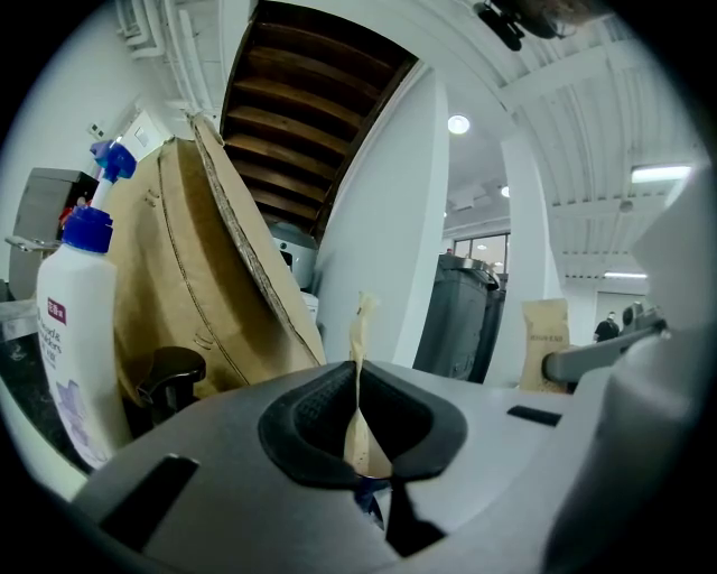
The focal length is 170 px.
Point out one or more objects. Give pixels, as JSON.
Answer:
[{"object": "round ceiling light", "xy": [457, 125]}]

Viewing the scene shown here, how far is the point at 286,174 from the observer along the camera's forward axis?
1.497 m

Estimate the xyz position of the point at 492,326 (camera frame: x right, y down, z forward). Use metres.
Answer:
(0.980, 0.320, 1.007)

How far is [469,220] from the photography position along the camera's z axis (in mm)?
5245

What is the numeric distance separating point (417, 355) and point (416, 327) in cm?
26.2

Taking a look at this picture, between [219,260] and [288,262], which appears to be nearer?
[219,260]

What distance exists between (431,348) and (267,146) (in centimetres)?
200.1

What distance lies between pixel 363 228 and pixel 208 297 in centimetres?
94.9

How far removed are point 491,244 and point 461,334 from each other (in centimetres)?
581.6

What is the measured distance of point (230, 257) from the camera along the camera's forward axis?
0.116 metres

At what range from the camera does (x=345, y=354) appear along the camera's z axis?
78.2cm

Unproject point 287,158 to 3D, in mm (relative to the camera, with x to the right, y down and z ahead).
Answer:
(-640, -1150, 1297)

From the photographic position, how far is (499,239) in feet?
14.574

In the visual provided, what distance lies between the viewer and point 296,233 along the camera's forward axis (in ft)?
3.645

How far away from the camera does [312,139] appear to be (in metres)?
1.167

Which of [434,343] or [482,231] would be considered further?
[482,231]

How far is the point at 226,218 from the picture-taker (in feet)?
0.304

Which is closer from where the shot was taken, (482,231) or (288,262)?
(288,262)
